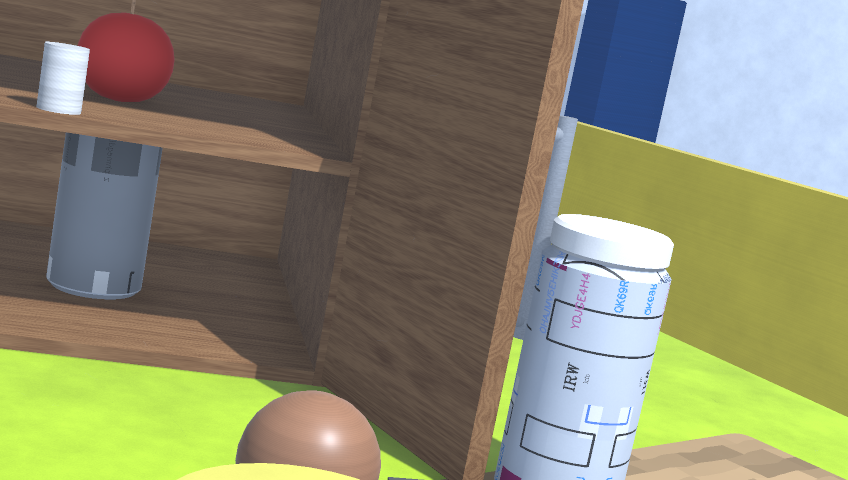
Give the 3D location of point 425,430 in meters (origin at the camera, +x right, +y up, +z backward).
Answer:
(0.001, -0.106, -0.685)

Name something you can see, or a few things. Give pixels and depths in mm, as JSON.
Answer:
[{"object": "cylinder", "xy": [62, 78], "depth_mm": 726}]

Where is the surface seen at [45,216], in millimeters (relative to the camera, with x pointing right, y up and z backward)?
(-317, 20, -1033)

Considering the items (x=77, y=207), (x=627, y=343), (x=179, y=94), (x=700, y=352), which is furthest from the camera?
(x=700, y=352)

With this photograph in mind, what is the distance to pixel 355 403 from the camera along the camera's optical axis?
29.47 inches

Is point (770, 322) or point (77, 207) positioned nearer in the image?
point (77, 207)

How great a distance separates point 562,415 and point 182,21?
0.547 meters

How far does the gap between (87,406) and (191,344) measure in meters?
0.122

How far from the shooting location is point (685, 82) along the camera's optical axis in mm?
3257

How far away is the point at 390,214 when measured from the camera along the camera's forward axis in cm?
72.7

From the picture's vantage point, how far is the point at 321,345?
781mm

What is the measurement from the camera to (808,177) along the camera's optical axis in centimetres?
307.7

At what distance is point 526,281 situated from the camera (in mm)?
680

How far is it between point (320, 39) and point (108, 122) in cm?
30.7

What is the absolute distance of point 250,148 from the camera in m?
0.746

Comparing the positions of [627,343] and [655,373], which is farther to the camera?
[655,373]

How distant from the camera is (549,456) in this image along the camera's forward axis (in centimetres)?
63.3

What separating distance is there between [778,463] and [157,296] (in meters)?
0.445
